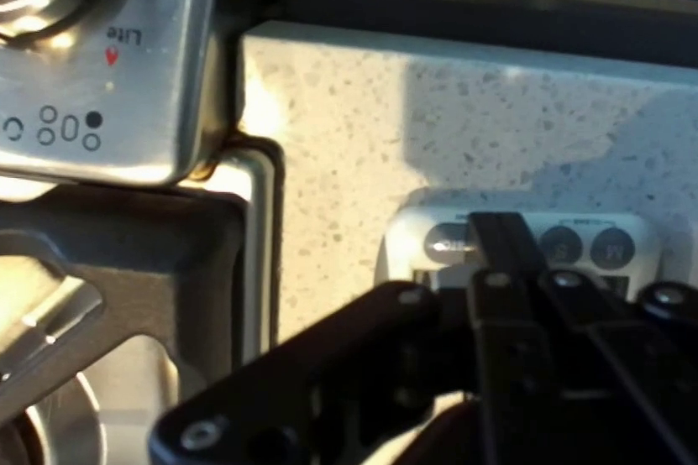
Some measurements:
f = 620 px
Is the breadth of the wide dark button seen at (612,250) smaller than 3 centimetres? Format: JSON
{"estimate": true}
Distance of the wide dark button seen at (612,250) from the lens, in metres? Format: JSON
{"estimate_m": 0.173}
